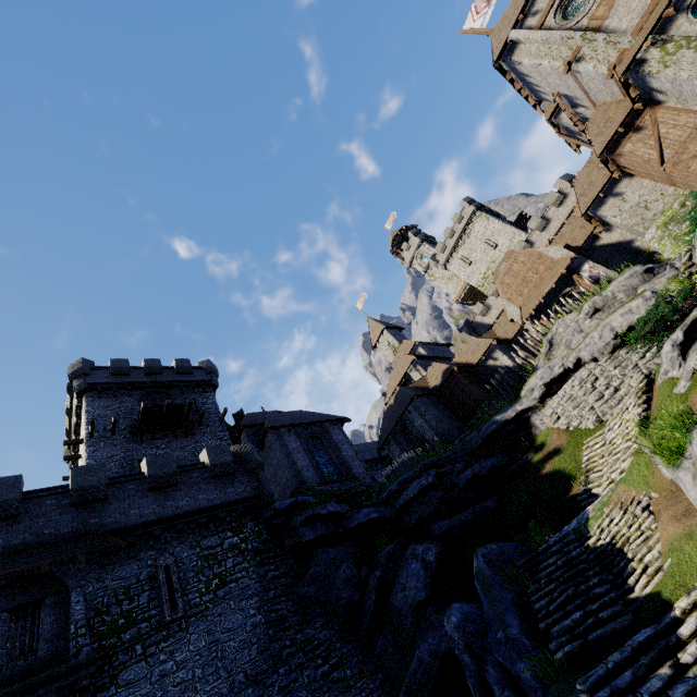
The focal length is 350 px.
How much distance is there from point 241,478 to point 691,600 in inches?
723

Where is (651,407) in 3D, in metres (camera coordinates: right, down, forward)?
(10.16, 1.99, 11.67)

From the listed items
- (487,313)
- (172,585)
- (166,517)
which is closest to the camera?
(172,585)

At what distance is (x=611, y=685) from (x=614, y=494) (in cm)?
584

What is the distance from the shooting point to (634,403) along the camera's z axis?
12547 mm

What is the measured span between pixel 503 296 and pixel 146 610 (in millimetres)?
30686

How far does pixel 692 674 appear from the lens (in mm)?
6281

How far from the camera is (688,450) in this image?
8.34 metres

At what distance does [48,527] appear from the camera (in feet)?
47.1

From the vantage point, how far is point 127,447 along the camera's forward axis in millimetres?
25062

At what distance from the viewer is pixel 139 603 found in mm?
13859

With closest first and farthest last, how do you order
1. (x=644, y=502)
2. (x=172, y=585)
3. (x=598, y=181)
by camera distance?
(x=644, y=502) < (x=172, y=585) < (x=598, y=181)

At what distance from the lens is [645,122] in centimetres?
2059

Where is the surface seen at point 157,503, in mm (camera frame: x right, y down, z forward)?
(-9246, 7508, 16859)

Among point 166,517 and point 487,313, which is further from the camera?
point 487,313

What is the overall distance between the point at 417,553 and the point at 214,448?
40.2 ft

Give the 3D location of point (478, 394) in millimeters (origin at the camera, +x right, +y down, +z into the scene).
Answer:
(10509, 3737, 28141)

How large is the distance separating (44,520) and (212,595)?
7.68 metres

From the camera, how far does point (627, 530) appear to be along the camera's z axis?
995cm

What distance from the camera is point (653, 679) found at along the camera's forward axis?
21.2 feet

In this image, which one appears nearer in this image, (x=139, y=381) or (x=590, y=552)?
(x=590, y=552)

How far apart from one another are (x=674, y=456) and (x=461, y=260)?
51.1 m

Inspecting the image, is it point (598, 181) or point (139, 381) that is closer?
point (598, 181)
